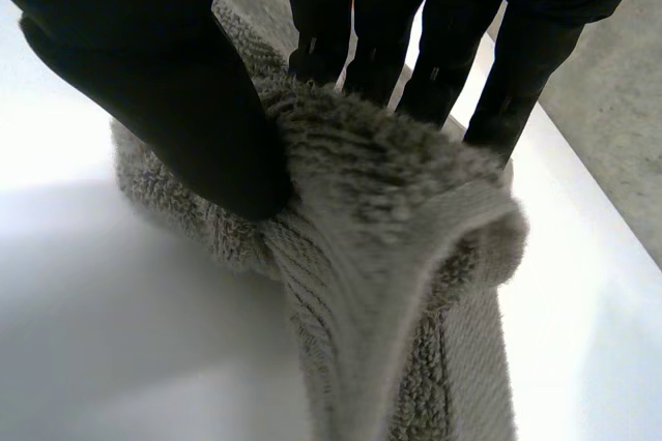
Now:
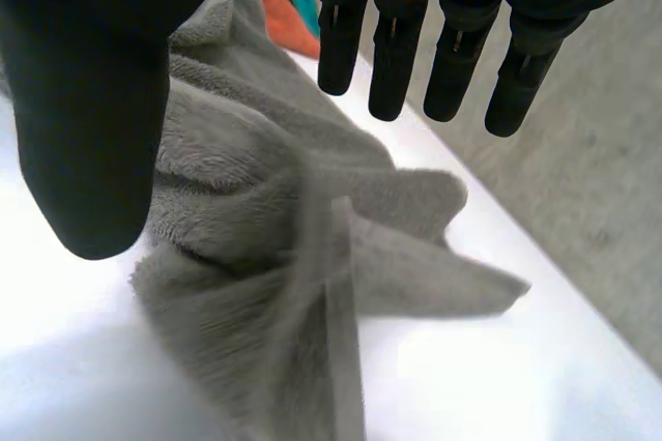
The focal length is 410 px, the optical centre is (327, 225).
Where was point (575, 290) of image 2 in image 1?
[619, 215]
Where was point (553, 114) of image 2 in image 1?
[637, 14]
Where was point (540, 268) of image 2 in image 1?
[587, 188]
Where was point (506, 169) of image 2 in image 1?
[566, 79]
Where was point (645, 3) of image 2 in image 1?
out of view
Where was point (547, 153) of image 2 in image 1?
[619, 63]
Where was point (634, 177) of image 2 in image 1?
out of view
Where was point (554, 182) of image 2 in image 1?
[620, 97]
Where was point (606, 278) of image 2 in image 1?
[656, 205]
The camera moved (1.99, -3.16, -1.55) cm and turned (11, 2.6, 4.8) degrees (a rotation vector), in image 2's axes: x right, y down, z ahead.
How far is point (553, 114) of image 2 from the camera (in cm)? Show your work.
Same point in image 1: (637, 14)
Lens distortion: small
With the camera's turn undone = (637, 14) rotated by (-11, -2.6, -4.8) degrees = (573, 89)
Disparity in y = 89 − 114 = -25 px
Pixels from centre = 89 − 225 = -136 px
Depth = (focal length × move down − pixels from centre × move ahead) ÷ disparity = (410 × (-3.16) − (-136) × (-1.55)) ÷ (-25) = (-1295.6 − 210.8) ÷ (-25) = -1506.4 ÷ (-25) = 60.3 cm
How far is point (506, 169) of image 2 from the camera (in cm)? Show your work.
Same point in image 1: (566, 79)
Lens distortion: small
With the camera's turn undone = (566, 79) rotated by (-11, -2.6, -4.8) degrees = (522, 148)
Disparity in y = 148 − 169 = -21 px
Pixels from centre = 148 − 225 = -77 px
Depth = (focal length × move down − pixels from centre × move ahead) ÷ disparity = (410 × (-3.16) − (-77) × (-1.55)) ÷ (-21) = (-1295.6 − 119.35) ÷ (-21) = -1414.95 ÷ (-21) = 67.4 cm
